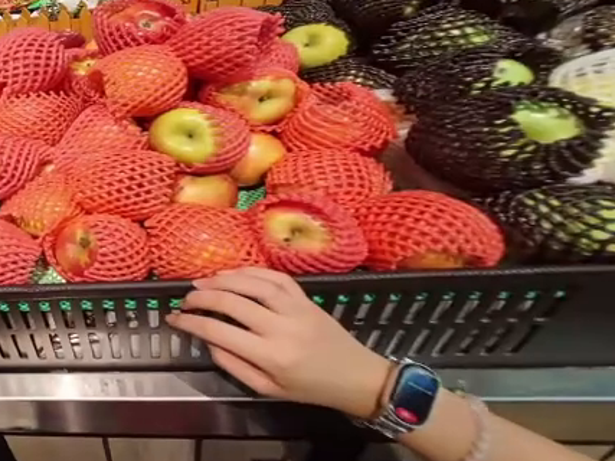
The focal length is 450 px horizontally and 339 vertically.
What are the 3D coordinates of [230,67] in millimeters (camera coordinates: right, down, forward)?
(-42, -169, 384)

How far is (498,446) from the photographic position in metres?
0.38

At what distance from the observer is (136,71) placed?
0.34m

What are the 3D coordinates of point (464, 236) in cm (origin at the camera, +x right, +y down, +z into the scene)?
(8.5, 0.0, 39.9)

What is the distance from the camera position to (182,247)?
0.34m

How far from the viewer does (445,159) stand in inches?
17.23

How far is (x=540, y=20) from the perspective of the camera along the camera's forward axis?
0.57m

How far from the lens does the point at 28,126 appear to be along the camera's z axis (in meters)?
0.35

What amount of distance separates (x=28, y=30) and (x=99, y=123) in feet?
0.43

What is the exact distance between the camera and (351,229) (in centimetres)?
37.4

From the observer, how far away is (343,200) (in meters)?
0.43

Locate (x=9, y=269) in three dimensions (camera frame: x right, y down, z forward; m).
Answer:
(-0.198, 0.053, 0.316)

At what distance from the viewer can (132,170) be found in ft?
1.10
